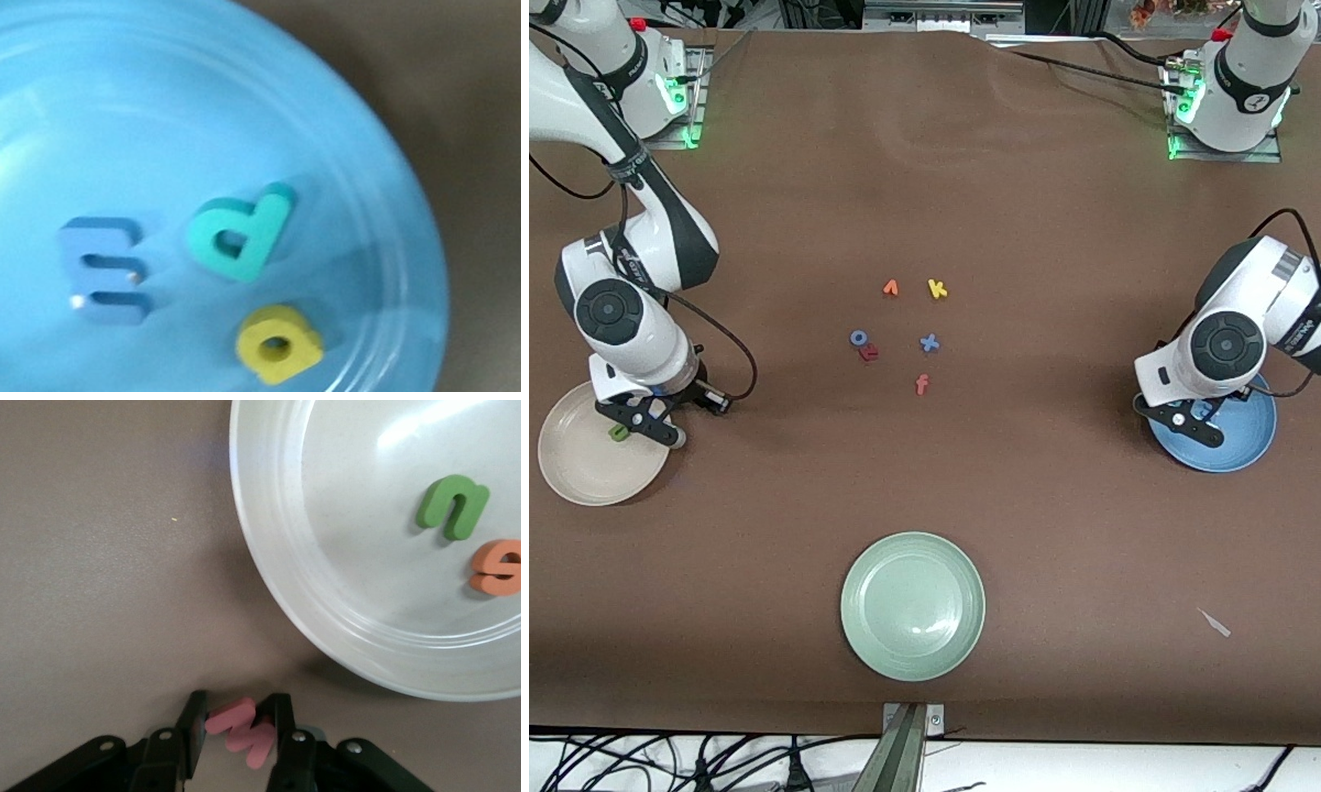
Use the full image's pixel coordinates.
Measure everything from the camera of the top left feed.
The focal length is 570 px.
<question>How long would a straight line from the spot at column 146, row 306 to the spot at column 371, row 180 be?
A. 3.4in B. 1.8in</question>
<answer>A</answer>
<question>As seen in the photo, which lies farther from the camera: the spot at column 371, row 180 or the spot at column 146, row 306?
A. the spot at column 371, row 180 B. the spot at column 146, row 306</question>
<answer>B</answer>
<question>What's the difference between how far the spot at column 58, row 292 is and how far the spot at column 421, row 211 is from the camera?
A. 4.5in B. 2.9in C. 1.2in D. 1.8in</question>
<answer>D</answer>
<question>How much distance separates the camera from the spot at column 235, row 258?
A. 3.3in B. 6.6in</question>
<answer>B</answer>
